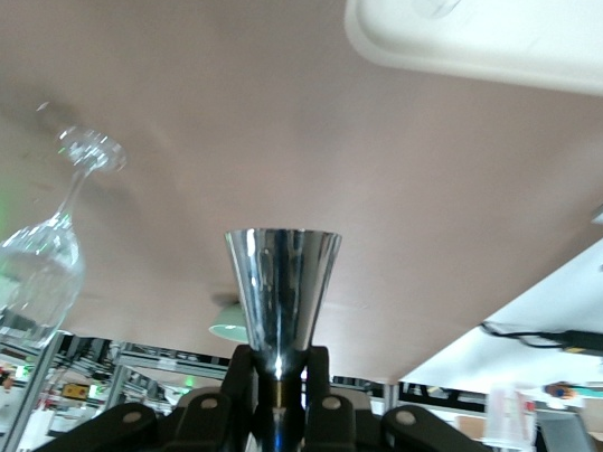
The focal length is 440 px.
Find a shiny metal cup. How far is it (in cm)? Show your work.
Pixel: (283, 266)
Endpoints: (279, 381), (283, 230)
Apparent size = √((283 − 279)² + (381 − 230)²) = 151 px
Physical size ≈ 4.8 cm
Distance = focal length × physical size / apparent size = 440 × 4.8 / 151 = 14.0 cm
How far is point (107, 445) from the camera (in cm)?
9.9
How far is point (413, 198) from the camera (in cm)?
44.5
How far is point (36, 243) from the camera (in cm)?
37.7
